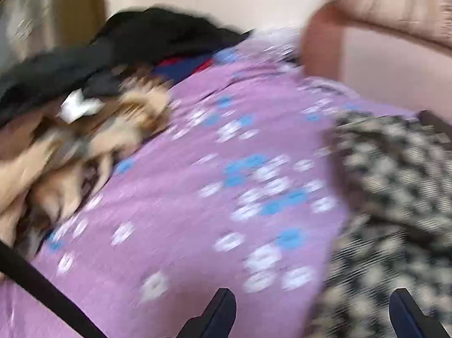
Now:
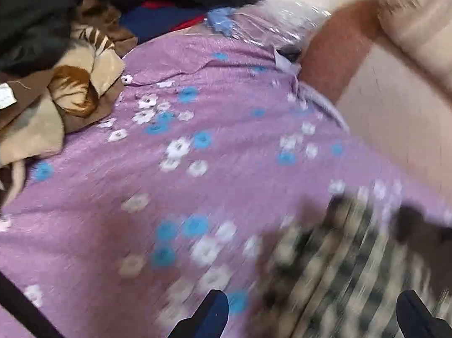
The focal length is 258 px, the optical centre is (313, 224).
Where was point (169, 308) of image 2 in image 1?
[243, 207]
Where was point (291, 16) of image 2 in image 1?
[277, 37]
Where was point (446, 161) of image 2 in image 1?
[446, 91]
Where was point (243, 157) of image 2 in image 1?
[280, 123]
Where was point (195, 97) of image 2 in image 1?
[232, 102]
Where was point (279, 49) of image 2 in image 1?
[280, 59]
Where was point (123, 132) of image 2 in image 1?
[185, 131]
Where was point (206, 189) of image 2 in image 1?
[258, 142]
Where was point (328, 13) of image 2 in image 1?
[304, 24]
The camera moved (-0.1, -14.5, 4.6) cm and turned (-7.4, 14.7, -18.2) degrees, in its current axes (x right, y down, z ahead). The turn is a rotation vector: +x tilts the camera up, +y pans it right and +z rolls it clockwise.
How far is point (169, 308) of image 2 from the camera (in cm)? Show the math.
In image 1: (243, 207)
Lens distortion: too large to triangulate
Depth ~ 17.4 cm
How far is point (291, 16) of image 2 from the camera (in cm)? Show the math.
In image 1: (277, 37)
Lens distortion: too large to triangulate
Depth ~ 41.3 cm
